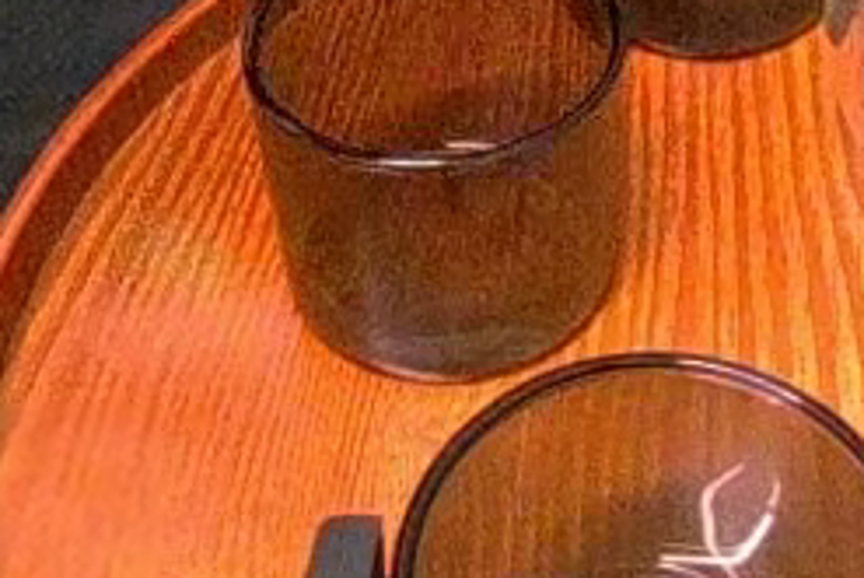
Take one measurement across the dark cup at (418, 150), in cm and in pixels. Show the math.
True size ≈ 6.1 cm
Endpoints: (264, 150), (624, 150)
Apparent size = 624 − 264 = 360 px
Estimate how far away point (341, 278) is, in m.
0.24
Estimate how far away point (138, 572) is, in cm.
22.5
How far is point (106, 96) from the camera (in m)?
0.29
